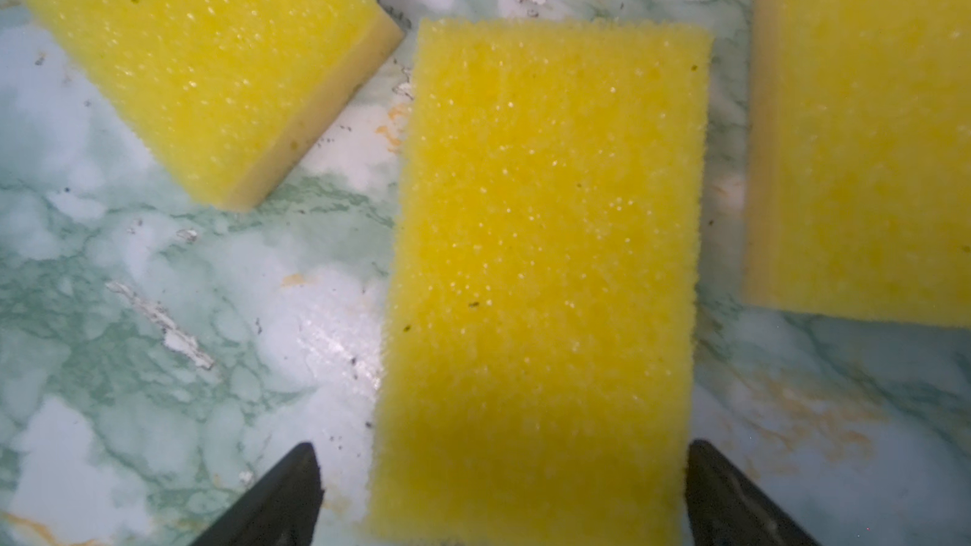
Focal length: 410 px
1. Camera view: the yellow rectangular sponge at x=902, y=174 left or right of the gripper?
right
2. How far to go forward till I'm level with the yellow rectangular sponge at x=902, y=174? No need to be exact.
24 mm
